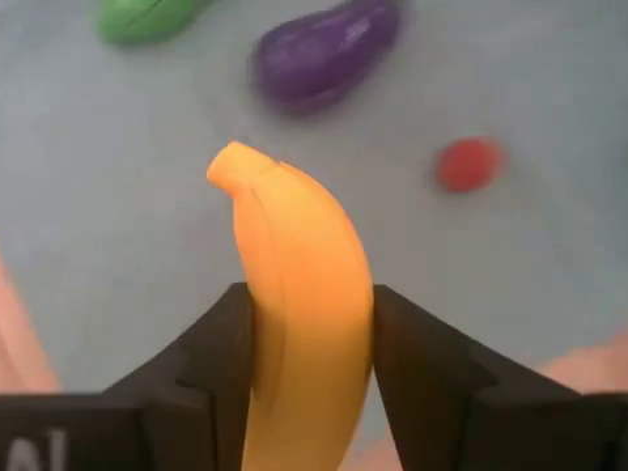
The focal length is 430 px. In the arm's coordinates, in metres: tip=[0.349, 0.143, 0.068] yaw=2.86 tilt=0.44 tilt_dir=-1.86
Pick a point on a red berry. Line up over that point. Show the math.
Red berry: at (470, 164)
Spot straight below the gripper: (319, 305)
Error right in the picture ≈ 0.068 m
Error up in the picture ≈ 0.052 m
Picture right, in the arm's axes = (cos(yaw), sin(yaw)) = (cos(2.86), sin(2.86)) = (-0.961, 0.278)
Picture up, in the arm's axes = (-sin(yaw), cos(yaw)) = (-0.278, -0.961)
Move = error right × picture right + error up × picture up = 0.068 × (-0.961, 0.278) + 0.052 × (-0.278, -0.961) = (-0.080, -0.031) m
New position = tip + move = (0.349, 0.143) + (-0.080, -0.031) = (0.269, 0.112) m
Length of the move = √((-0.080)² + (-0.031)²) = 0.086 m
Lined up before the move (within 0.02 m)? 0.086 ≥ 0.02, so no
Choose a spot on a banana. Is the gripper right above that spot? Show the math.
Banana: at (301, 253)
Spot straight below the gripper: (319, 305)
Error right in the picture ≈ -0.005 m
Error up in the picture ≈ 0.013 m
Picture right, in the arm's axes = (cos(yaw), sin(yaw)) = (cos(2.86), sin(2.86)) = (-0.961, 0.278)
Picture up, in the arm's axes = (-sin(yaw), cos(yaw)) = (-0.278, -0.961)
Move = error right × picture right + error up × picture up = -0.005 × (-0.961, 0.278) + 0.013 × (-0.278, -0.961) = (0.001, -0.014) m
New position = tip + move = (0.349, 0.143) + (0.001, -0.014) = (0.350, 0.129) m
Length of the move = √(0.001² + (-0.014)²) = 0.014 m
Lined up (within 0.02 m)? 0.014 < 0.02, so yes
